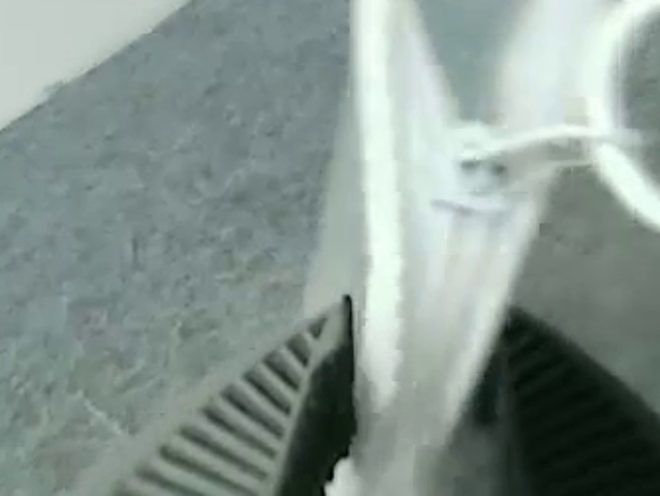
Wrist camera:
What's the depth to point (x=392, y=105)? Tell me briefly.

In camera coordinates, point (x=392, y=105) has a depth of 4.9 inches.

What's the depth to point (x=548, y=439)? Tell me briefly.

In camera coordinates, point (x=548, y=439) has a depth of 3.8 inches.

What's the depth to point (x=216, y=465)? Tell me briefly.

In camera coordinates, point (x=216, y=465) has a depth of 3.8 inches.

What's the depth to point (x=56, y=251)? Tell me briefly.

In camera coordinates, point (x=56, y=251) has a depth of 15.2 inches.

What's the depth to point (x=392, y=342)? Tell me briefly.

In camera coordinates, point (x=392, y=342) has a depth of 4.8 inches.

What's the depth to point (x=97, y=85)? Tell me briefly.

In camera coordinates, point (x=97, y=85) has a depth of 18.3 inches.

